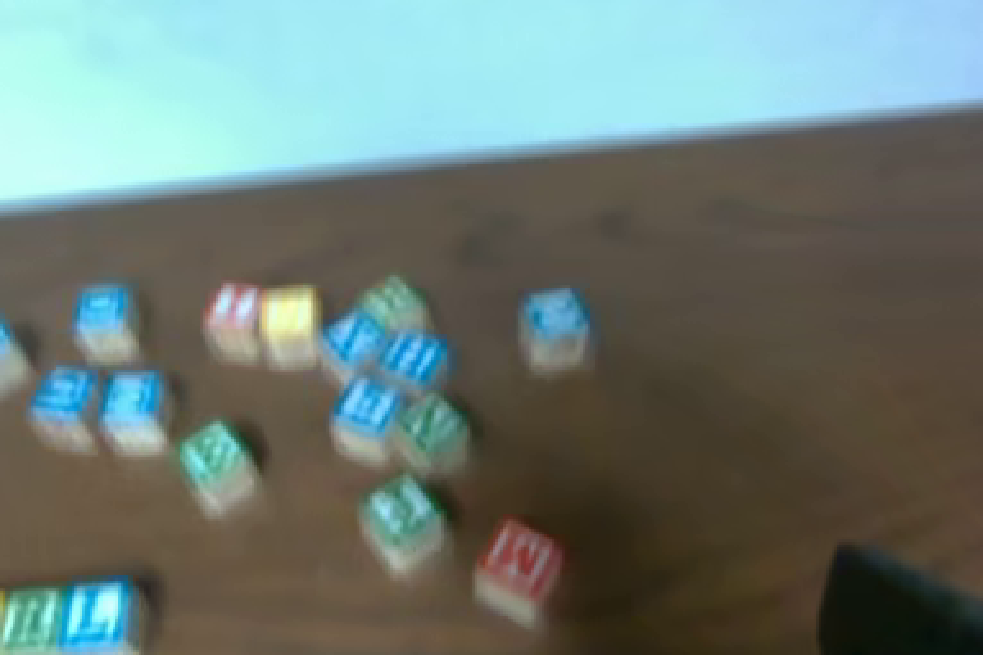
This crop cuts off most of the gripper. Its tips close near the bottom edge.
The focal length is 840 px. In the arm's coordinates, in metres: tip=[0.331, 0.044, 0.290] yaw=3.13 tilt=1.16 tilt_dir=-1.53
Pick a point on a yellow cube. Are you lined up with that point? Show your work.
Yellow cube: pixel (291, 312)
Where the gripper would land if lowered vertically: below the image
Offset right in the image ≈ -0.081 m
Offset up in the image ≈ 0.293 m
Image right, in the arm's axes = (cos(yaw), sin(yaw)) = (cos(3.13), sin(3.13)) = (-1.000, 0.012)
Image up, in the arm's axes = (-sin(yaw), cos(yaw)) = (-0.012, -1.000)
Move = offset right * image right + offset up * image up = -0.081 * (-1.000, 0.012) + 0.293 * (-0.012, -1.000) = (0.077, -0.294) m
Target = tip + move = (0.331, 0.044) + (0.077, -0.294) = (0.408, -0.250) m
Length of the move = sqrt(0.077^2 + (-0.294)^2) = 0.304 m
Lined up (within 0.02 m)? 0.304 >= 0.02, so no
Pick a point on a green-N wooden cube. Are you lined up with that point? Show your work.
Green-N wooden cube: pixel (216, 463)
Where the gripper would land if lowered vertically: below the image
Offset right in the image ≈ -0.112 m
Offset up in the image ≈ 0.194 m
Image right, in the arm's axes = (cos(yaw), sin(yaw)) = (cos(3.13), sin(3.13)) = (-1.000, 0.012)
Image up, in the arm's axes = (-sin(yaw), cos(yaw)) = (-0.012, -1.000)
Move = offset right * image right + offset up * image up = -0.112 * (-1.000, 0.012) + 0.194 * (-0.012, -1.000) = (0.110, -0.195) m
Target = tip + move = (0.331, 0.044) + (0.110, -0.195) = (0.441, -0.151) m
Length of the move = sqrt(0.110^2 + (-0.195)^2) = 0.224 m
Lined up (within 0.02 m)? 0.224 >= 0.02, so no
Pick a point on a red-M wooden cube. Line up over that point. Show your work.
Red-M wooden cube: pixel (519, 568)
Where the gripper would land if lowered vertically: below the image
Offset right in the image ≈ 0.033 m
Offset up in the image ≈ 0.132 m
Image right, in the arm's axes = (cos(yaw), sin(yaw)) = (cos(3.13), sin(3.13)) = (-1.000, 0.012)
Image up, in the arm's axes = (-sin(yaw), cos(yaw)) = (-0.012, -1.000)
Move = offset right * image right + offset up * image up = 0.033 * (-1.000, 0.012) + 0.132 * (-0.012, -1.000) = (-0.035, -0.132) m
Target = tip + move = (0.331, 0.044) + (-0.035, -0.132) = (0.296, -0.088) m
Length of the move = sqrt((-0.035)^2 + (-0.132)^2) = 0.137 m
Lined up to begin with (within 0.02 m)? 0.137 >= 0.02, so no
